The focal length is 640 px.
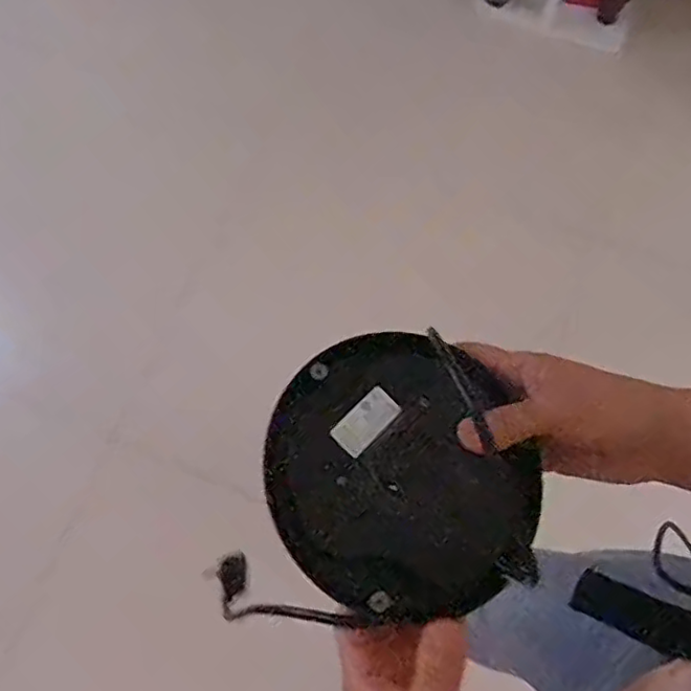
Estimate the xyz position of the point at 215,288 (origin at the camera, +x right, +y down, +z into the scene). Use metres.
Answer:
(-0.482, -0.211, 2.356)

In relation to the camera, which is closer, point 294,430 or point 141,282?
point 294,430

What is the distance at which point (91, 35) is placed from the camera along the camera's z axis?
2187 mm

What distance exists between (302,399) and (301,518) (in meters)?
0.06

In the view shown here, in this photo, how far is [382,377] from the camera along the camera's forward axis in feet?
1.17

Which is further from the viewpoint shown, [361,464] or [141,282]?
[141,282]

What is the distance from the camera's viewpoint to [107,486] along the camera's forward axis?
135.5 centimetres

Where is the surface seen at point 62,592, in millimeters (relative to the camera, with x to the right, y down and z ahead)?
(-570, 497, 1283)

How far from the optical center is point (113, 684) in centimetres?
115.2

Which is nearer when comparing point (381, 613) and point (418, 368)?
point (381, 613)

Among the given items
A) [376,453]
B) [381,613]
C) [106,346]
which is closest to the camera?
[381,613]

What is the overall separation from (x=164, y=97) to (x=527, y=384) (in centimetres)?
213.8

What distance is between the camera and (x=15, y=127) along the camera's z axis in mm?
2497

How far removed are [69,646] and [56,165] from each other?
204.2cm

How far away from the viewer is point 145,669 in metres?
1.17

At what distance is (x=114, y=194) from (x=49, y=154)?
283 mm

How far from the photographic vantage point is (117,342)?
249.6 centimetres

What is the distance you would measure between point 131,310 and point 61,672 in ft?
5.55

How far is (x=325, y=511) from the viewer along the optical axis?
32.5 cm

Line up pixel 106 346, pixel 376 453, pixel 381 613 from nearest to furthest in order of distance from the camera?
pixel 381 613, pixel 376 453, pixel 106 346

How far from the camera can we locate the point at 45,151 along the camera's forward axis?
2.55m

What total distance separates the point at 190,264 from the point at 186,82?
29.98 inches

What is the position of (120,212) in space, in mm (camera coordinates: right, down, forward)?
(-953, -566, 2697)
